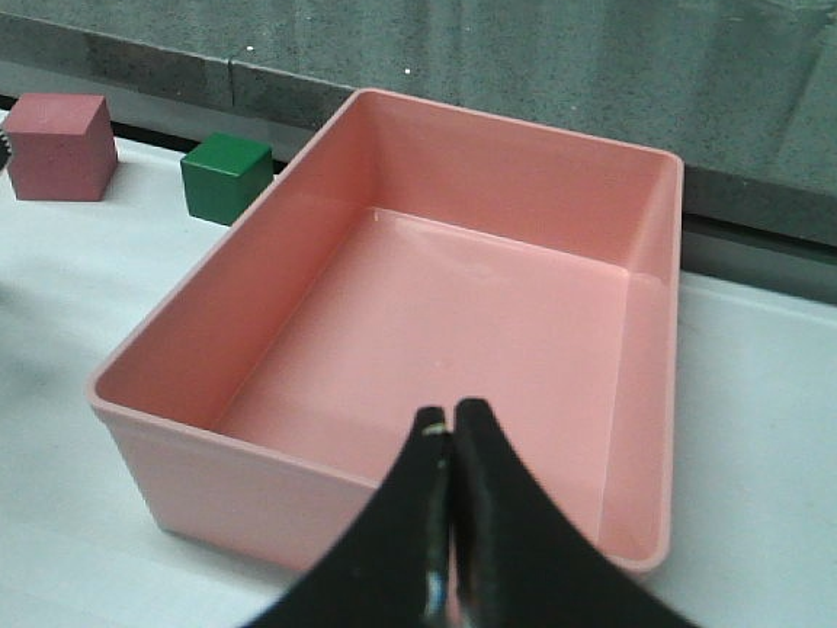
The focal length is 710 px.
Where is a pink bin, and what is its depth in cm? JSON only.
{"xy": [442, 253], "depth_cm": 54.7}
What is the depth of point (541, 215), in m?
0.549
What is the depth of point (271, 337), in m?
0.451
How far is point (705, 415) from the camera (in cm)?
45.4
